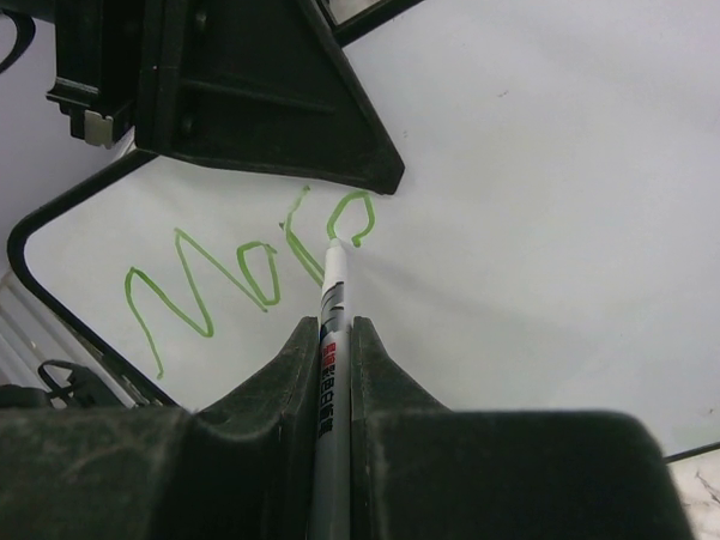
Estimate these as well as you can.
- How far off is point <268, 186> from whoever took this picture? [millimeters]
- 173 millimeters
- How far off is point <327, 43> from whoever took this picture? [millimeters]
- 135 millimeters
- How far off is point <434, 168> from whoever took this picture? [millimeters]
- 171 millimeters
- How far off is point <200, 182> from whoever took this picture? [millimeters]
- 171 millimeters
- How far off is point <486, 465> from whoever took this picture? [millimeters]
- 33 millimeters
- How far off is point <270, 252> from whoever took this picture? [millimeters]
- 188 millimeters
